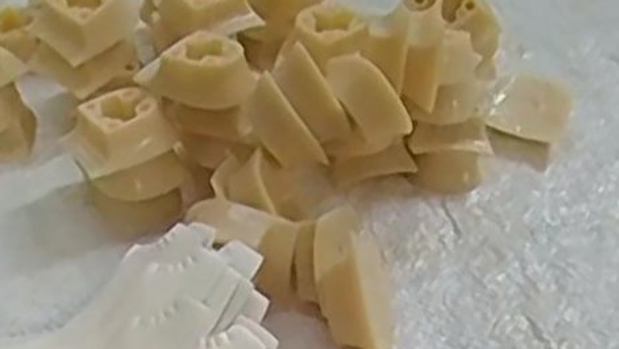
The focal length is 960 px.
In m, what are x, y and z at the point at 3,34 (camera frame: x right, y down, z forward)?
(-0.158, -0.072, 0.490)

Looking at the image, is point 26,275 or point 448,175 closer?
point 26,275

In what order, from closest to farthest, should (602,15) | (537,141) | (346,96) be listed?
(346,96), (537,141), (602,15)

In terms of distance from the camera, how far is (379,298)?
1.247ft

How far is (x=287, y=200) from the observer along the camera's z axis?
0.394 m

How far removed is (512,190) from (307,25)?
0.124 m

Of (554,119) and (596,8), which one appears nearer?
(554,119)

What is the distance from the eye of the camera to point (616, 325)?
0.396 m

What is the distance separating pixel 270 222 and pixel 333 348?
5.4 cm

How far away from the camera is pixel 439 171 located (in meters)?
0.446

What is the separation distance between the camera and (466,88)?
0.454 m

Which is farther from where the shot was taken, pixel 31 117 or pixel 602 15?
pixel 602 15

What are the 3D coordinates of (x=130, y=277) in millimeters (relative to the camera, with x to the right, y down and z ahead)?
(-64, 37, 340)

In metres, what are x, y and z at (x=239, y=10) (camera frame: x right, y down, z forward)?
(-0.033, -0.078, 0.454)

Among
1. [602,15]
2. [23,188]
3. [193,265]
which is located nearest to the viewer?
[193,265]

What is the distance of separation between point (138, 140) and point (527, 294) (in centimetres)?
17.5

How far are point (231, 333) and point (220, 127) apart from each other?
122mm

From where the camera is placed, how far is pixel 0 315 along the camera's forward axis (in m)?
0.364

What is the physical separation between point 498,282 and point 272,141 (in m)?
0.115

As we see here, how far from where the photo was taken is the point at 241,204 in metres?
0.370

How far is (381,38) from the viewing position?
0.385m

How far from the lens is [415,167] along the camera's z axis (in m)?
0.447

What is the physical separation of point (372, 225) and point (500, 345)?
0.266ft
